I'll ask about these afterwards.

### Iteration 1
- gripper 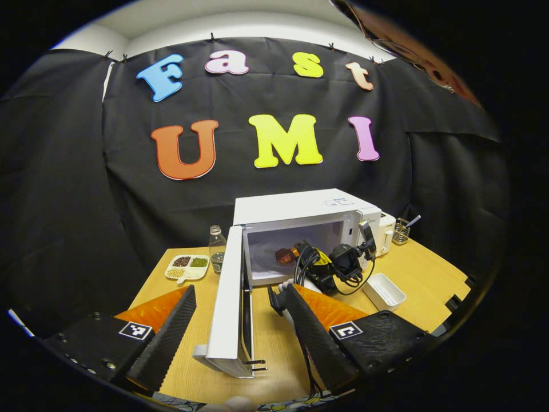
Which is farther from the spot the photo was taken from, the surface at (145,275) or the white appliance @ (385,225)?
the surface at (145,275)
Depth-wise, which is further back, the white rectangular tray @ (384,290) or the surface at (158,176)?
the surface at (158,176)
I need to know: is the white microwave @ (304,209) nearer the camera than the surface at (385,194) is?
yep

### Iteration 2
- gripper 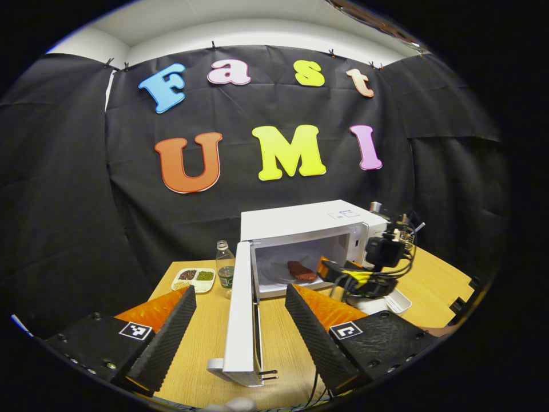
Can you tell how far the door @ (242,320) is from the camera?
164 millimetres

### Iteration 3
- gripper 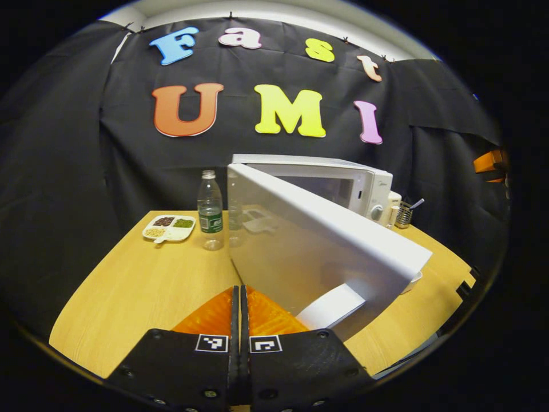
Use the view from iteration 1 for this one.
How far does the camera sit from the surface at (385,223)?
540 millimetres
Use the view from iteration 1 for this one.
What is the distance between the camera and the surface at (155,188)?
656 millimetres
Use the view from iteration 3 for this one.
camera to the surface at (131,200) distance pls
591 millimetres
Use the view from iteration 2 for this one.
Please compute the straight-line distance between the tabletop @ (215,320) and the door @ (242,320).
309 millimetres
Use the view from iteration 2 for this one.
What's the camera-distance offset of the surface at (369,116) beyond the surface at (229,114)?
132 millimetres
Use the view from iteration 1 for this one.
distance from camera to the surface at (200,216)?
740 millimetres
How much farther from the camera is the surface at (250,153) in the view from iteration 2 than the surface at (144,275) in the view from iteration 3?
494 millimetres
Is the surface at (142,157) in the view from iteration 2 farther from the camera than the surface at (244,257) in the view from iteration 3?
yep
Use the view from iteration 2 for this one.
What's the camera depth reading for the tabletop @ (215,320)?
374 millimetres
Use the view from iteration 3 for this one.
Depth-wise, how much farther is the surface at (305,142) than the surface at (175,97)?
249 millimetres
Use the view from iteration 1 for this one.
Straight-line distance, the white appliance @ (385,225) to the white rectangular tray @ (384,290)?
243 millimetres
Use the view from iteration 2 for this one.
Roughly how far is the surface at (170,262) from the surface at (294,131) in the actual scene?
923 millimetres
